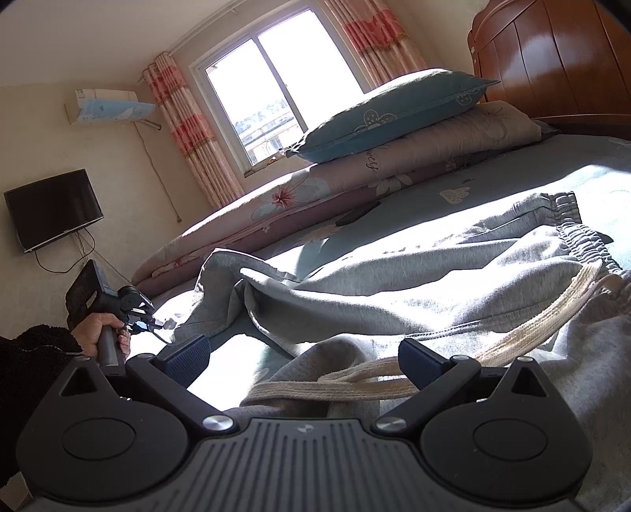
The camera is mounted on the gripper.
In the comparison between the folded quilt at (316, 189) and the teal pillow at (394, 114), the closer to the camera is the teal pillow.
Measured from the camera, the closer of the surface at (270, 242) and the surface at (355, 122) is the surface at (355, 122).
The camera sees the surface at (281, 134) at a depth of 99 in.
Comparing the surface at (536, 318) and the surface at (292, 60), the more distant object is the surface at (292, 60).
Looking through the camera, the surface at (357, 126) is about 32 in away.
